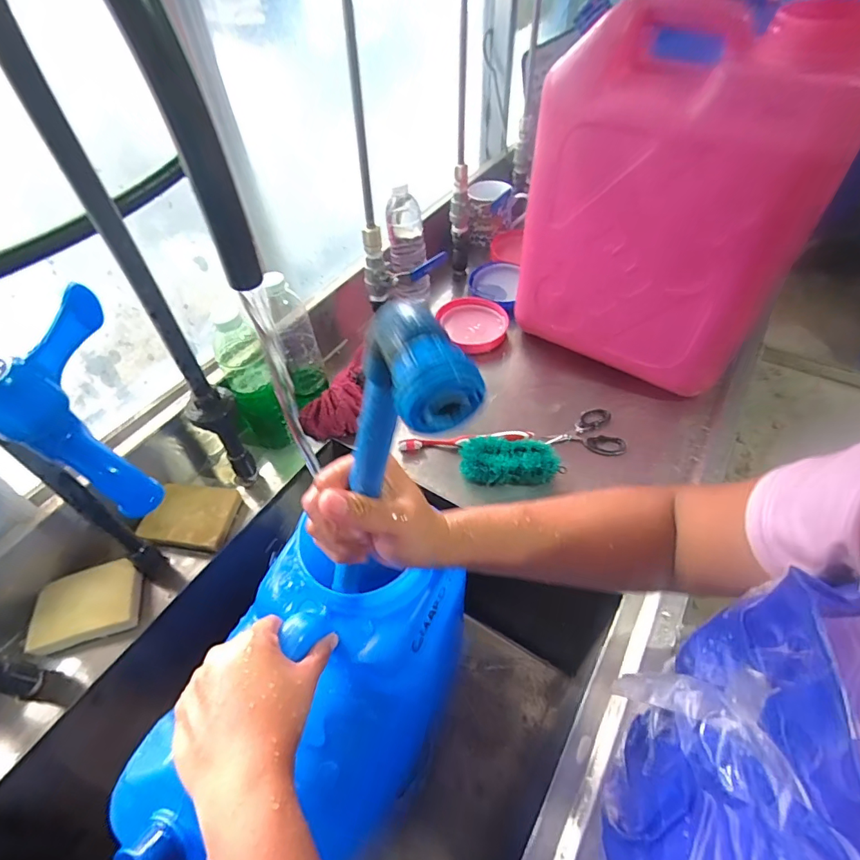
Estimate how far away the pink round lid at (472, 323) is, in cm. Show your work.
Edges: (436, 318), (509, 319)
Real span ≈ 12.4 cm
Span in the image = sqrt((509 - 436)^2 + (319 - 318)^2) = 73 px
Focal length ≈ 470 px
Depth = focal length * real span / span in the image = 470 * 12.4 / 73 = 79.8 cm
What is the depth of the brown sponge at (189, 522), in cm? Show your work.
Edges: (140, 520), (236, 519)
Real span ≈ 11.7 cm
Span in the image = sqrt((236 - 140)^2 + (520 - 519)^2) = 96 px
Depth = focal length * real span / span in the image = 470 * 11.7 / 96 = 57.3 cm
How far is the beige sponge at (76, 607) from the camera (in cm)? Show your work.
Edges: (28, 627), (142, 590)
Real span ≈ 13.0 cm
Span in the image = sqrt((142 - 28)^2 + (627 - 590)^2) = 120 px
Depth = focal length * real span / span in the image = 470 * 13.0 / 120 = 50.9 cm
